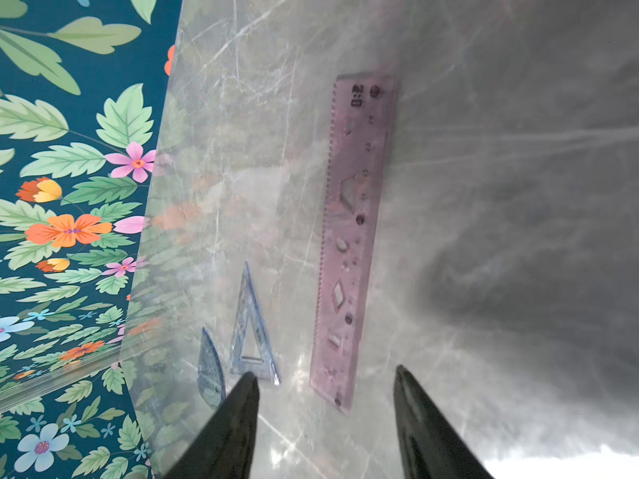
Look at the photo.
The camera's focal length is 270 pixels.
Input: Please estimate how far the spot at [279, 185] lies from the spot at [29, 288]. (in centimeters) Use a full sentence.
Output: The spot at [279, 185] and the spot at [29, 288] are 48.9 centimeters apart.
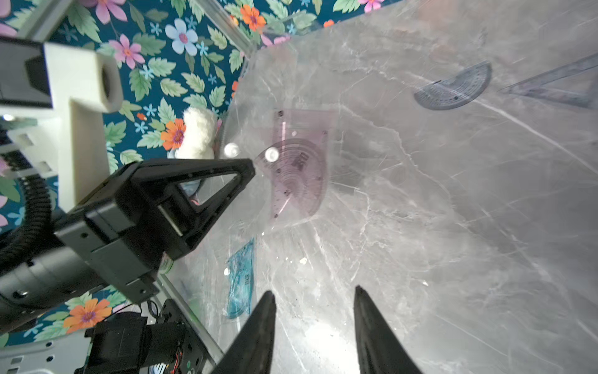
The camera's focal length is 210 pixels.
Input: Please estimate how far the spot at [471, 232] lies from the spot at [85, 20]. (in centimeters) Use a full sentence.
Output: The spot at [471, 232] and the spot at [85, 20] are 84.4 centimeters apart.
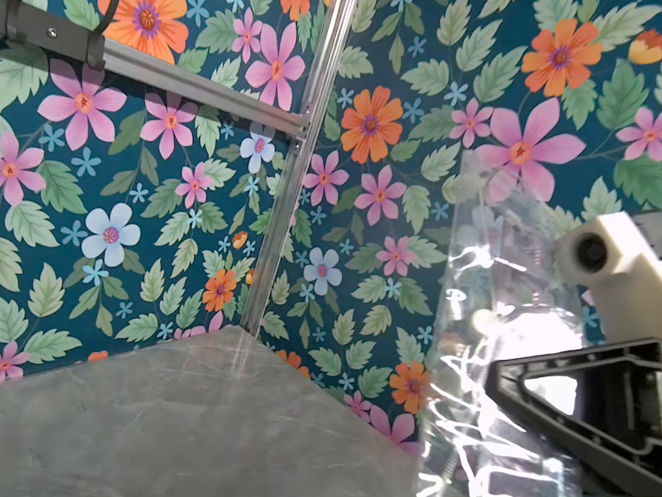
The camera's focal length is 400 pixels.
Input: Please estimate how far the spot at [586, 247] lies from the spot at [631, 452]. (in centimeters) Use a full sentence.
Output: The spot at [586, 247] and the spot at [631, 452] are 10.8 centimeters apart.
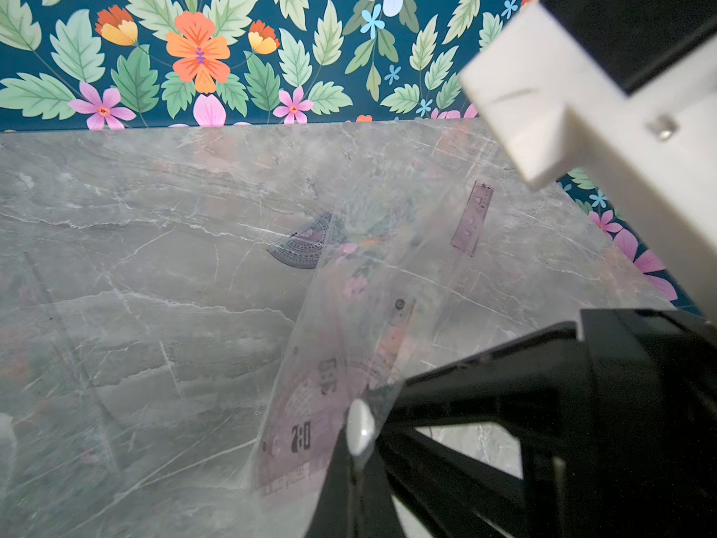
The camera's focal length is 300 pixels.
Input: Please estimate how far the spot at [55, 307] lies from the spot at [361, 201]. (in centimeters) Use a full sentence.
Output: The spot at [55, 307] and the spot at [361, 201] are 32.1 centimeters apart.
